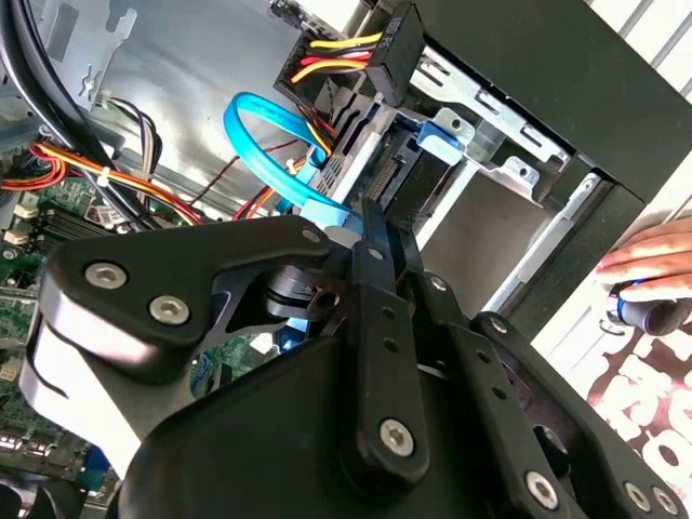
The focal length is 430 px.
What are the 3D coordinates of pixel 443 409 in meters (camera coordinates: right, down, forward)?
(0.020, 0.030, 0.084)

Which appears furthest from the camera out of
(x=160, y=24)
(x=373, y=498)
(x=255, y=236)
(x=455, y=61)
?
(x=160, y=24)

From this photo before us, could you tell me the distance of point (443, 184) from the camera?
6.89 inches

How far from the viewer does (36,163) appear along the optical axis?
0.262 metres

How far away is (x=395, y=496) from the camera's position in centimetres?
6.1

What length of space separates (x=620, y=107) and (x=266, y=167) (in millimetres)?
127

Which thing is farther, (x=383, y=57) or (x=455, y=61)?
(x=455, y=61)

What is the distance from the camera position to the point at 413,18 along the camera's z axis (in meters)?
0.123

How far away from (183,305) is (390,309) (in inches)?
1.71

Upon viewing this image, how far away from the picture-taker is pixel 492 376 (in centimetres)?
8.7

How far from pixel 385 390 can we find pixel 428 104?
0.392 feet

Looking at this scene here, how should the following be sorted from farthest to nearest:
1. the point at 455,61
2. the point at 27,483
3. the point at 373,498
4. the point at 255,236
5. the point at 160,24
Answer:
the point at 27,483 → the point at 160,24 → the point at 455,61 → the point at 255,236 → the point at 373,498

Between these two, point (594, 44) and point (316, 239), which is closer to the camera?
point (316, 239)

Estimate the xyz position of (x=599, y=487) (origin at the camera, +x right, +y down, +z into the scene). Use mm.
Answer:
(48, 43, 79)

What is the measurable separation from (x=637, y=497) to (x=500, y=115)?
119 millimetres

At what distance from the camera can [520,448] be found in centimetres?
7.1

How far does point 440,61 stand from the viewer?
0.139m

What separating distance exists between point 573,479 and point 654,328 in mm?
368

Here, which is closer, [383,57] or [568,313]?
[383,57]

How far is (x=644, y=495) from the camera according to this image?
3.07 inches

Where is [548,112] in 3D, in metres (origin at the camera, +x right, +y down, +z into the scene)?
(0.071, -0.050, 0.147)

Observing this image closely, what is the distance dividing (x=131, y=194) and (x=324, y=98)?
0.137 meters

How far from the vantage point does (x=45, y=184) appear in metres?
0.250
